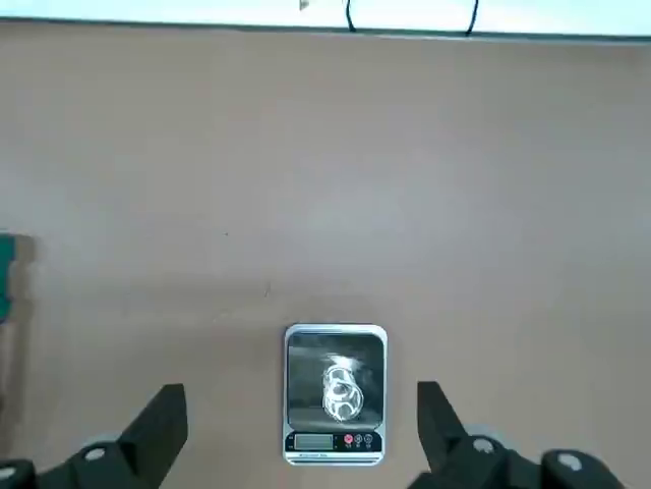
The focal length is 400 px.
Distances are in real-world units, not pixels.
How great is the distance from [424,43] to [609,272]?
1.464 ft

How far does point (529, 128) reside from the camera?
58.9 centimetres

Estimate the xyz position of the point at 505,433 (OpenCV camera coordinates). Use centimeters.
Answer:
(26.9, 28.2, 58.9)

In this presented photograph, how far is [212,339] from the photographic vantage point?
57.1 centimetres

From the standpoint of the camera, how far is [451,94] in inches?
22.99

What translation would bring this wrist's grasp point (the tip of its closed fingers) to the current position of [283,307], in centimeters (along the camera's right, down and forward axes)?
(-5.5, 3.4, 42.0)

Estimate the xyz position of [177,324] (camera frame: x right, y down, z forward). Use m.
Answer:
(-0.216, 0.113, 0.569)

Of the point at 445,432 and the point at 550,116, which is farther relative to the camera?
the point at 550,116

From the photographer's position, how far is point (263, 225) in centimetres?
57.3

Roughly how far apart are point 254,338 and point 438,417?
489mm

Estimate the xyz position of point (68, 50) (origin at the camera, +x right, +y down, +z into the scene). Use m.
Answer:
(-0.369, -0.280, 0.559)

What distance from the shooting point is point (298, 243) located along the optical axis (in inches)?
22.66

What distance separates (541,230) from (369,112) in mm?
314

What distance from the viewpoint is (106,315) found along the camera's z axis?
0.564 metres

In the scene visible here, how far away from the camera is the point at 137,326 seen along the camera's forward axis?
0.567 m

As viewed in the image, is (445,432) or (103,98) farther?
(103,98)

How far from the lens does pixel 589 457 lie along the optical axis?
8.9 cm

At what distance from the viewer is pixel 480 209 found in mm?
587

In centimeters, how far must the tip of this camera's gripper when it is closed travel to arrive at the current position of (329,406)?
44.1

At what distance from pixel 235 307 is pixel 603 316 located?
1.825 ft

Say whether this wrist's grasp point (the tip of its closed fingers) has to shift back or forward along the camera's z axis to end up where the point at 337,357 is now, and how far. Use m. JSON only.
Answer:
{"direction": "forward", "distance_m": 0.404}

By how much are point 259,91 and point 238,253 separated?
0.237 m

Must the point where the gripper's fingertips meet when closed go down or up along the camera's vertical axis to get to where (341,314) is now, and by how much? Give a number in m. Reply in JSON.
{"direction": "down", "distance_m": 0.045}

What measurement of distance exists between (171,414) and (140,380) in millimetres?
513
